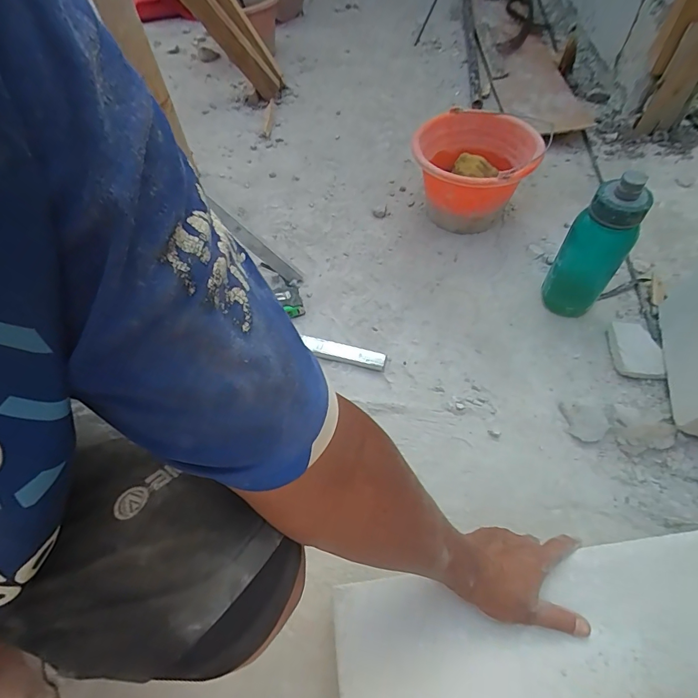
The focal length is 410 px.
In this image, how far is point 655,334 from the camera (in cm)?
74.6

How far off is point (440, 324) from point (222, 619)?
624 millimetres

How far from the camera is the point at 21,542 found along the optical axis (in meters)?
0.215

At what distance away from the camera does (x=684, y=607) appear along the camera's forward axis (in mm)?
435

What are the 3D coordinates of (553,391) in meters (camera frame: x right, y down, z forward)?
(0.343, 0.072, 0.694)

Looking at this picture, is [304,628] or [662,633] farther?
[304,628]

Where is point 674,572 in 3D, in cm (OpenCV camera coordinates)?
(35.5, 24.4, 45.2)

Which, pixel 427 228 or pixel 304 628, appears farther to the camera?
pixel 427 228

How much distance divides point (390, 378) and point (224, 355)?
564mm

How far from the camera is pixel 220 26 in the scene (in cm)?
119.8

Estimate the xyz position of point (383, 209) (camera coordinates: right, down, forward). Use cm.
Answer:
(8.1, -32.7, 97.3)

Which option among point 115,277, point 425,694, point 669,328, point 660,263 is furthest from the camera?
point 660,263

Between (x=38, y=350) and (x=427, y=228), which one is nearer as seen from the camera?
(x=38, y=350)

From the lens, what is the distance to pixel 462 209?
0.889 metres

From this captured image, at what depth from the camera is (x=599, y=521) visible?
0.581 meters

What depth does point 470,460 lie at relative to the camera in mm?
634

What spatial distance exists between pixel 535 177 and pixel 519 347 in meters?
0.529

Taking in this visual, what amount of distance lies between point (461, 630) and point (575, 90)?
1.525m

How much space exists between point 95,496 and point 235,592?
105 mm

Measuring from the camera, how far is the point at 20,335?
137mm

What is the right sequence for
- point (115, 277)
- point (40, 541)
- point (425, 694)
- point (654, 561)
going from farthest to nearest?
point (654, 561) → point (425, 694) → point (40, 541) → point (115, 277)

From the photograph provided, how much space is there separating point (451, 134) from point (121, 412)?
97.2 centimetres

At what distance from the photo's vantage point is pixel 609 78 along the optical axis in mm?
1291
